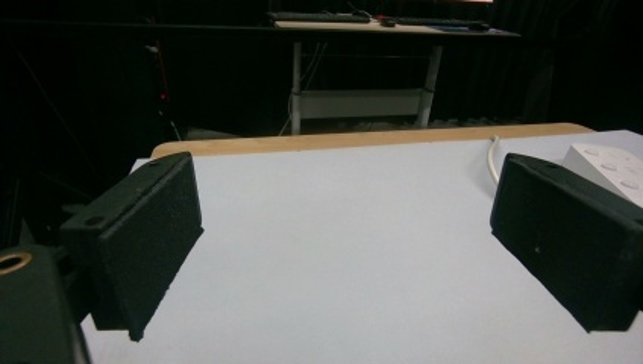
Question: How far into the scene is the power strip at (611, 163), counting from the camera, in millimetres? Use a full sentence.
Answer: Along the camera's viewing axis, the power strip at (611, 163) is 388 millimetres out.

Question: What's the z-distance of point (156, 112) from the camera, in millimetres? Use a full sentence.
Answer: Point (156, 112) sits 1407 millimetres from the camera.

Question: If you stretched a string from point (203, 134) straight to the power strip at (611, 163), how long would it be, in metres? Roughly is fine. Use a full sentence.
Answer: Going straight from point (203, 134) to the power strip at (611, 163) covers 2.00 metres.

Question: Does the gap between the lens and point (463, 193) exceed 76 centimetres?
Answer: No

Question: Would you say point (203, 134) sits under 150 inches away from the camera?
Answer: Yes

